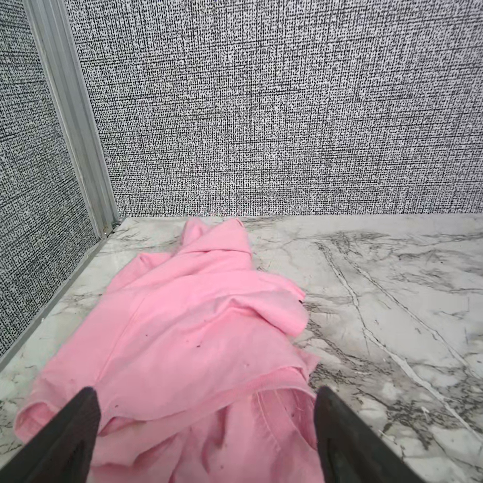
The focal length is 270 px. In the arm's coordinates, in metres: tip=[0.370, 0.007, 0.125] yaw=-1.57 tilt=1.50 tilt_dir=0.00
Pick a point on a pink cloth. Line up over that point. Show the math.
Pink cloth: pixel (184, 354)
Spot straight below the gripper: below the picture
Error right in the picture ≈ -0.019 m
Error up in the picture ≈ 0.091 m
Picture right, in the arm's axes = (cos(yaw), sin(yaw)) = (cos(-1.57), sin(-1.57)) = (0.001, -1.000)
Picture up, in the arm's axes = (-sin(yaw), cos(yaw)) = (1.000, 0.001)
Move = error right × picture right + error up × picture up = -0.019 × (0.001, -1.000) + 0.091 × (1.000, 0.001) = (0.091, 0.019) m
New position = tip + move = (0.370, 0.007) + (0.091, 0.019) = (0.461, 0.026) m
Distance to move = √(0.091² + 0.019²) = 0.093 m
Lined up to begin with (within 0.02 m)? 0.093 ≥ 0.02, so no
